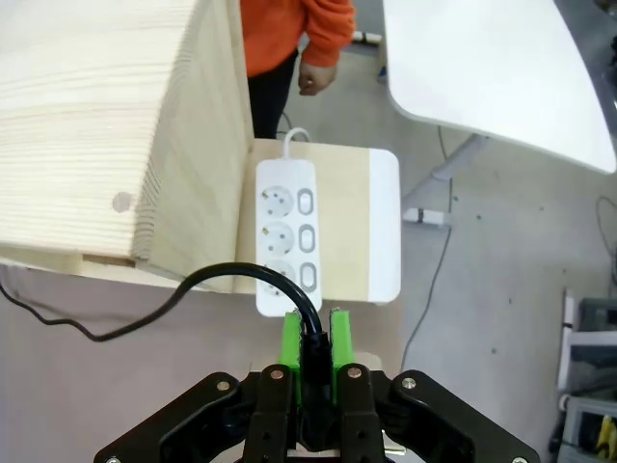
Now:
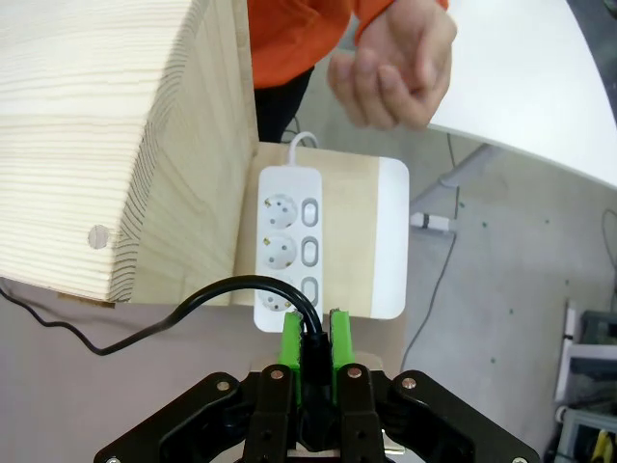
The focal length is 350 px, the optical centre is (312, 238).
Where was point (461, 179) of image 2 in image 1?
[453, 171]
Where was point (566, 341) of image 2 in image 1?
[565, 330]
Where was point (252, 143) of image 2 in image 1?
[247, 139]
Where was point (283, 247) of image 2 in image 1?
[282, 236]
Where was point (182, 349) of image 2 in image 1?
[187, 341]
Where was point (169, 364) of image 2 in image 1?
[174, 355]
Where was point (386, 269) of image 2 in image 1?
[380, 254]
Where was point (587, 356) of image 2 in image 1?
[587, 343]
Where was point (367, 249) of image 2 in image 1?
[362, 235]
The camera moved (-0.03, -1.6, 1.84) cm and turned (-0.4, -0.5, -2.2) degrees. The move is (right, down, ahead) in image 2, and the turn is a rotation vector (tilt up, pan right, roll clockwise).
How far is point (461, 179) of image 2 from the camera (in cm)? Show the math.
In image 1: (453, 171)
Lens distortion: too large to triangulate
Depth ~ 90.9 cm
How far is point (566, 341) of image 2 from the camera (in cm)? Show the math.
In image 1: (565, 330)
Lens distortion: too large to triangulate
Depth ~ 137.5 cm
